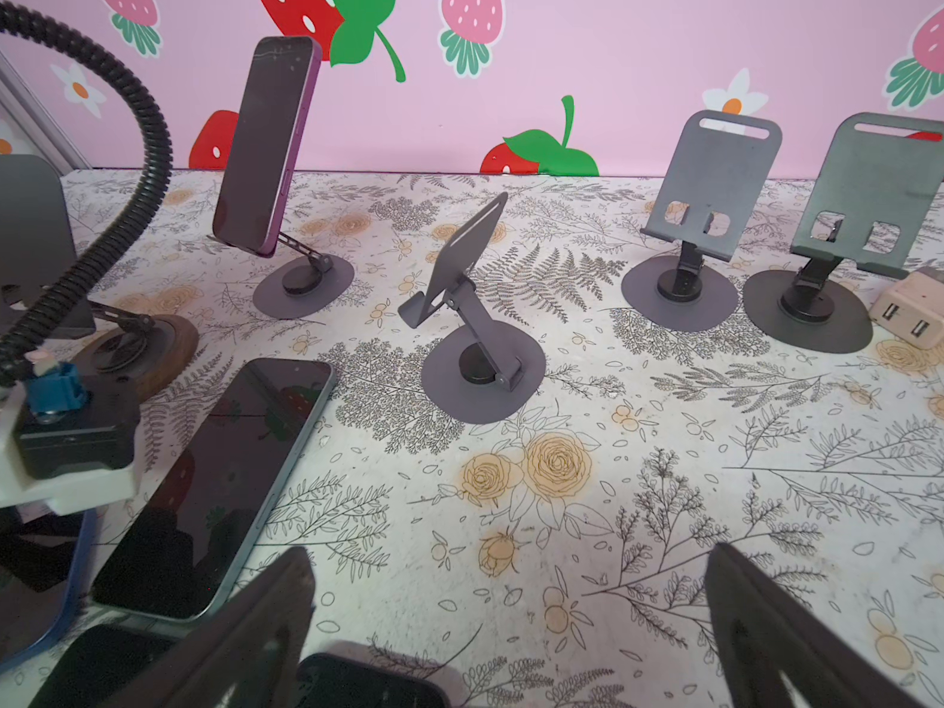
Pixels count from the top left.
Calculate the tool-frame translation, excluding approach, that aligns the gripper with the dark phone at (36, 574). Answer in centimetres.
It's 24.5 centimetres to the left and 11.0 centimetres down.
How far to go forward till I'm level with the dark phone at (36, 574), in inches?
3.0 inches.
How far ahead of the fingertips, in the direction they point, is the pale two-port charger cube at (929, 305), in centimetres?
Looks like 17.3 centimetres.
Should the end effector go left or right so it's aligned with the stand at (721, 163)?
Right, no doubt.
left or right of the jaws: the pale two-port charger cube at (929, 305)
Right, as far as I can tell.
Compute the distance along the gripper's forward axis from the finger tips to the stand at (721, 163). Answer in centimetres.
Close to 21.6 centimetres.
